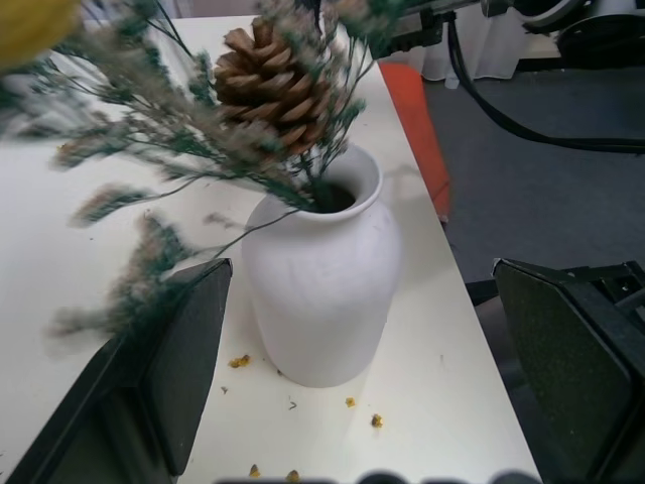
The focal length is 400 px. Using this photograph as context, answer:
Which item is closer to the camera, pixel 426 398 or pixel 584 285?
pixel 584 285

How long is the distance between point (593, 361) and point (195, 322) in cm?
7.2

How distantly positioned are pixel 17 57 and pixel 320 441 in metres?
0.218

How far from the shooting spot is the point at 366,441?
222 millimetres

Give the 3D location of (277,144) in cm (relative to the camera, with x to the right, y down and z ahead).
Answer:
(-1.3, -2.9, 11.9)

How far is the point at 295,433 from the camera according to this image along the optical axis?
0.738 feet

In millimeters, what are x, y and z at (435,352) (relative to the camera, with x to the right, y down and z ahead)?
(72, 70, 253)

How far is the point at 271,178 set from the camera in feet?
0.423

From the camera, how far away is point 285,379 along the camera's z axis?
0.243m

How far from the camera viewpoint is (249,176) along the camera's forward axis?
0.123 meters

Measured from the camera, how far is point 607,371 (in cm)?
6.3

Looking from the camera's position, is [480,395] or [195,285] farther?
[480,395]

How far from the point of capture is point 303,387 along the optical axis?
240mm

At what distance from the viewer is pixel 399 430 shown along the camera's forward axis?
0.226m

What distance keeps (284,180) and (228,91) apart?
0.034 m

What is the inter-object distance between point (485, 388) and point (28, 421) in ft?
0.881

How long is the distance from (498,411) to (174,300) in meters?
0.222

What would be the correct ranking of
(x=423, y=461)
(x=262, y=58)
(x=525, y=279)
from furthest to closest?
(x=423, y=461) → (x=262, y=58) → (x=525, y=279)

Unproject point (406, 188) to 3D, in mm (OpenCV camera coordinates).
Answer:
(73, -48, 348)

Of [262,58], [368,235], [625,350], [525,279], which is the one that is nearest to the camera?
[625,350]

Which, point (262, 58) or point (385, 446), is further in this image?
point (385, 446)

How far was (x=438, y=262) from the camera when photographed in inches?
11.64

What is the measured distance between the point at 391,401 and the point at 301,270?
12.2cm
